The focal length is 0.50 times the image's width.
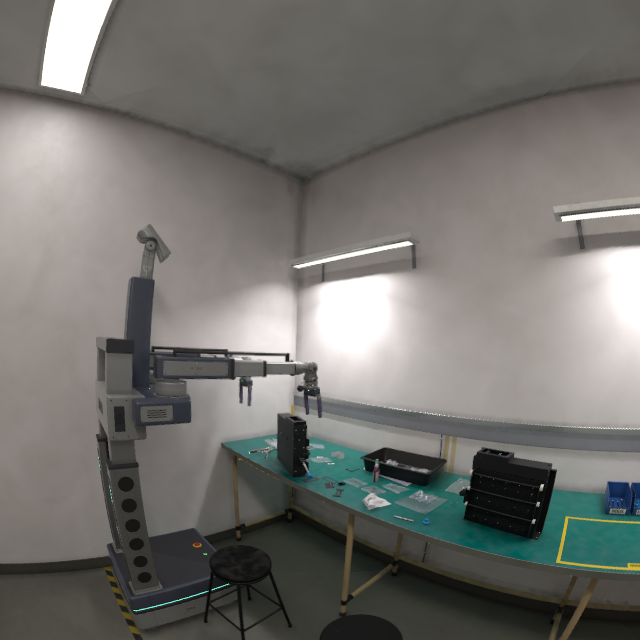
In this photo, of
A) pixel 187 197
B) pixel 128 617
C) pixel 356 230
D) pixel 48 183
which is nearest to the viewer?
pixel 128 617

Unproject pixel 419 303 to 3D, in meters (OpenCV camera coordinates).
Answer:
(0.531, -0.088, 1.659)

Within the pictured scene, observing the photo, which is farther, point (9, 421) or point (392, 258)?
point (392, 258)

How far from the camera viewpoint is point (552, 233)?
1162mm

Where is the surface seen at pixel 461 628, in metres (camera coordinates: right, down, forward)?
(0.684, 1.492, 0.931)

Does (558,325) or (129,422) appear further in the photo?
(558,325)

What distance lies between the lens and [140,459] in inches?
58.54

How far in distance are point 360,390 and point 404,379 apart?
314 mm

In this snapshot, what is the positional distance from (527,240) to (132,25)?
2.046m

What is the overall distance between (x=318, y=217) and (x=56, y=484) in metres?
2.400

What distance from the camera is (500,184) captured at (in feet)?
4.411

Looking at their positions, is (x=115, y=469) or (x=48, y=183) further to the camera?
(x=48, y=183)

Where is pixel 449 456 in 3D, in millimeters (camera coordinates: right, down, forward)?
(659, 694, 1446)

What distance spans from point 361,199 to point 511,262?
106.4cm

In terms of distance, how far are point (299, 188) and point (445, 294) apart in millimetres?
1490

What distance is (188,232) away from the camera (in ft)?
5.789

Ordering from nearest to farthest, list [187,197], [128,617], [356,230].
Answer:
1. [128,617]
2. [187,197]
3. [356,230]

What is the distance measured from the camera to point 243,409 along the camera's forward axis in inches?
78.75

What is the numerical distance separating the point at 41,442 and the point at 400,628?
6.526 ft

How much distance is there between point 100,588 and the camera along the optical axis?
99.9 centimetres

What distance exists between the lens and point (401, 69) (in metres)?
1.187

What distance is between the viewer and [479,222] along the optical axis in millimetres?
1431

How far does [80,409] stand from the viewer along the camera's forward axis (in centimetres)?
128.1
